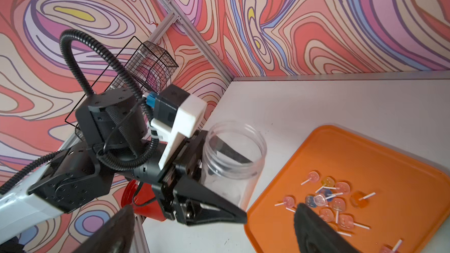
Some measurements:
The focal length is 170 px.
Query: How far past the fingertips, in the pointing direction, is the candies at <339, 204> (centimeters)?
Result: 15.8 centimeters
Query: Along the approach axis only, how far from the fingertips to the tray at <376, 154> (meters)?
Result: 0.203 meters
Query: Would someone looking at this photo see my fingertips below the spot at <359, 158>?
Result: yes
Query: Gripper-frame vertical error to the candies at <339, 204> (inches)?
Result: 7.7 inches down
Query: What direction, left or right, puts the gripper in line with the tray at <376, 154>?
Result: right
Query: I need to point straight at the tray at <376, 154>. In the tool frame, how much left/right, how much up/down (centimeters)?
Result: 30.7 centimeters right, 12.0 centimeters down
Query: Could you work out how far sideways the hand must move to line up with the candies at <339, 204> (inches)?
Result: 9.1 inches right
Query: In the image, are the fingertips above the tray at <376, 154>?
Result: no
